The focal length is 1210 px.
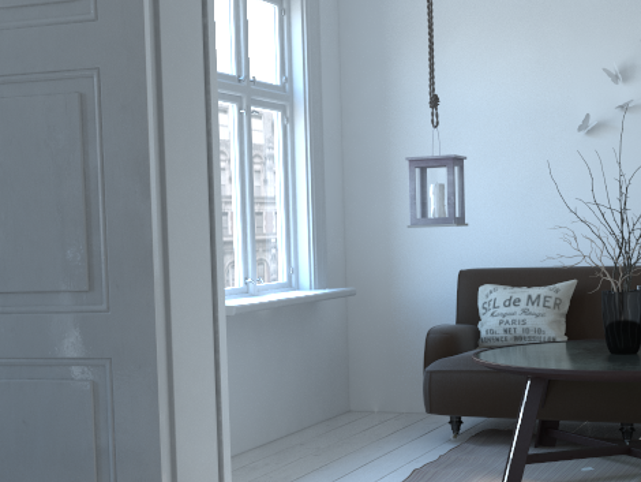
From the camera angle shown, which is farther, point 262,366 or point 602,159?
point 602,159

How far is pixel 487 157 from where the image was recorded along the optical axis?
22.3ft

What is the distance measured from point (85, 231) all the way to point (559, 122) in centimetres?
414

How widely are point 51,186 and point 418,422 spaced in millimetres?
3996

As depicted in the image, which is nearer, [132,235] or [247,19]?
[132,235]

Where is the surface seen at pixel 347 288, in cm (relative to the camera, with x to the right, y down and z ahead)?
(14, 26, 656)

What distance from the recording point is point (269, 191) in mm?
6403

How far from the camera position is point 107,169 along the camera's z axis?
9.77 feet

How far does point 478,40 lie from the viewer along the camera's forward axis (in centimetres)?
681

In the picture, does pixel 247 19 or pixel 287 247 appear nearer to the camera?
pixel 247 19

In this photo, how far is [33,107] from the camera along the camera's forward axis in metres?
3.02

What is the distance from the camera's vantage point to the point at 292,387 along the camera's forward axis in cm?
642

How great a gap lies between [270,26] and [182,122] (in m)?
3.47

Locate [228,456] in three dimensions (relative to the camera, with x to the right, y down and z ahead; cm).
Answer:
(-25, 59, 329)

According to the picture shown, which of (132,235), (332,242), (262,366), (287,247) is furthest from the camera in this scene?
(332,242)

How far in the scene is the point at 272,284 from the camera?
250 inches

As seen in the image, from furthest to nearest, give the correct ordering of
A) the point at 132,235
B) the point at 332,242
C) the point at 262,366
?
the point at 332,242
the point at 262,366
the point at 132,235

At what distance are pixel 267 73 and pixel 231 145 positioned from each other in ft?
1.98

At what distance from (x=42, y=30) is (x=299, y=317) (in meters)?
3.68

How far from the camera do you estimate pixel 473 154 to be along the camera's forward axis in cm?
683

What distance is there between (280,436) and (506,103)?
2203 mm

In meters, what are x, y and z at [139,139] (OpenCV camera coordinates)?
(-0.44, -0.25, 2.95)

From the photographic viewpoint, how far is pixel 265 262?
6.34 m
